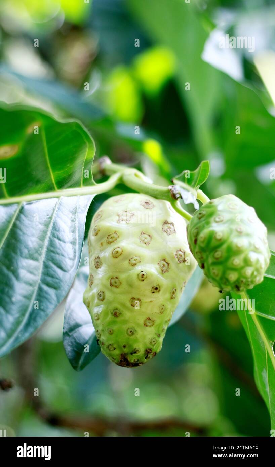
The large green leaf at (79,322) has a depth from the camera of 0.386 m.
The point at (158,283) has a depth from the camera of 0.345 m.
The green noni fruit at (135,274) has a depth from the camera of 0.343 m.
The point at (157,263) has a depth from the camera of 0.348 m.
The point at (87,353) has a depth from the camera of 0.381 m.
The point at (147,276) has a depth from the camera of 0.342 m.
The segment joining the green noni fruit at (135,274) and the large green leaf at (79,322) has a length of 0.061 m.
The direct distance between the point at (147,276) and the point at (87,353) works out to 0.068 m.
